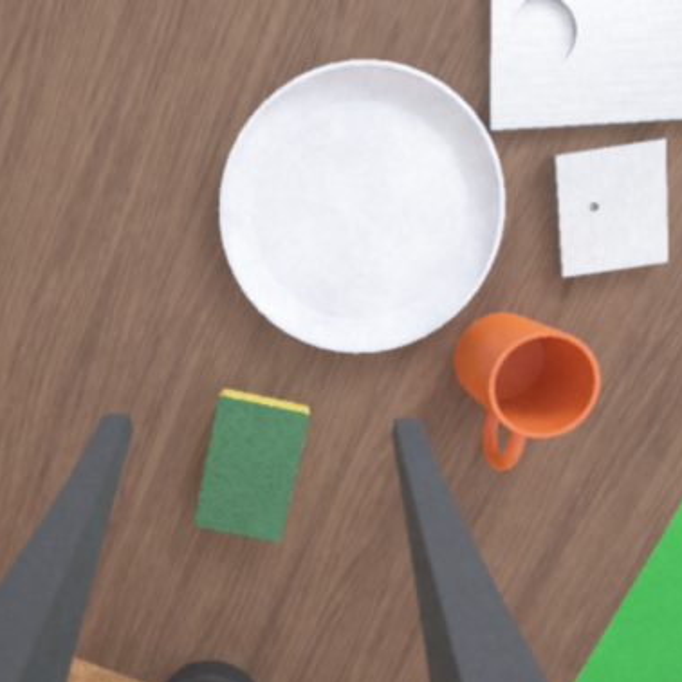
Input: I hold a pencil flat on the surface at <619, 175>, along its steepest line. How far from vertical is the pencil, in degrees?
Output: Approximately 90 degrees.
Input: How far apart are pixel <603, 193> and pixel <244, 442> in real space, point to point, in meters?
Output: Approximately 0.316 metres.
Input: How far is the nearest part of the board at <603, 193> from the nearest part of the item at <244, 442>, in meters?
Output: Approximately 0.212 metres.
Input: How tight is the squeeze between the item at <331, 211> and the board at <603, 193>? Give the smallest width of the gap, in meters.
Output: Approximately 0.041 metres.
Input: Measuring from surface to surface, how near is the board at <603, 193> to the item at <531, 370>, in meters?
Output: Approximately 0.038 metres.
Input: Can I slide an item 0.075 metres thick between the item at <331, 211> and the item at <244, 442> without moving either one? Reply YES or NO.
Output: NO.
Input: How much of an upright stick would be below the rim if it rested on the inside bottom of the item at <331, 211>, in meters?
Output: Approximately 0.016 metres.
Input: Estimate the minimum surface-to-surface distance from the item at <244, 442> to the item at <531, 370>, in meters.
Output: Approximately 0.118 metres.
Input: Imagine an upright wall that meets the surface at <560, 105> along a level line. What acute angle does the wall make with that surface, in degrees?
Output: Approximately 90 degrees.
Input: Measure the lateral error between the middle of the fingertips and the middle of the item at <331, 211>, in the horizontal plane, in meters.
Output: Approximately 0.080 metres.
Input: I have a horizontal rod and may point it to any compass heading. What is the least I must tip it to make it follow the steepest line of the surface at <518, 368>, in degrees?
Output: Approximately 0 degrees.
